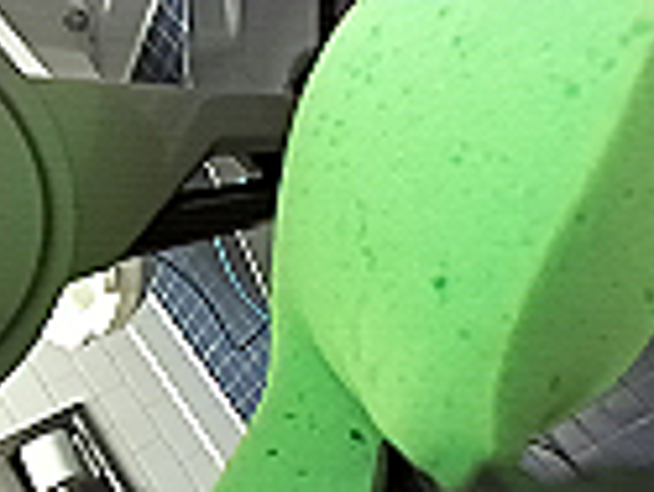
From the viewpoint of this photo, the spot at [65, 400] is 110cm away.
The spot at [138, 437] appears at a camera distance of 114cm.
In this image, the depth of the spot at [86, 395] is roughly 113cm.
The distance between the lens and the spot at [567, 442] is 74cm.
The range from the camera to the spot at [321, 23] is 53cm.
The distance between the lens and the spot at [159, 452] is 115cm.
The spot at [567, 442] and the spot at [65, 400] sit about 108cm from each other.
